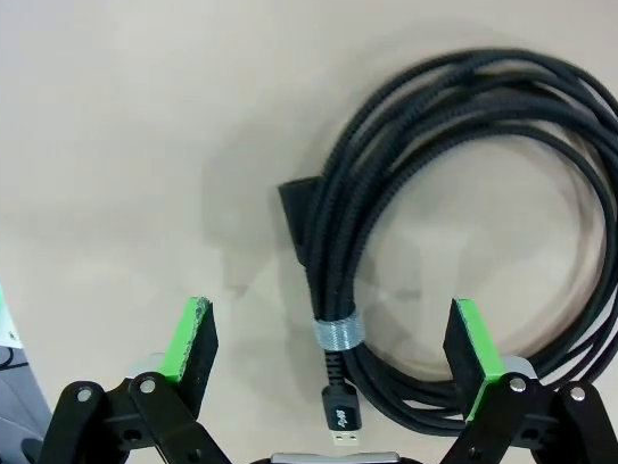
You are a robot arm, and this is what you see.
I want to know how far the USB plug at (339, 419) is from the spot at (413, 145). (Unit: centimeters)

around 11.0 cm

Which one is more distant from the lens: the spot at (395, 387) or the spot at (413, 145)?

the spot at (395, 387)

How far is the spot at (585, 52) from where the picture was taken (centimeters)?

around 12.3 cm

Find the distance between the USB plug at (339, 419) and the camera. (Unit: centimeters)

around 15.6 cm

At what distance from the camera does the spot at (186, 213) appear (centimeters)?

around 15.4 cm

Find the depth of the spot at (347, 337). (Unit: centimeters)

around 14.0 cm

Between the spot at (545, 258) and the spot at (186, 213), how far is it (centimeters)?

around 14.7 cm

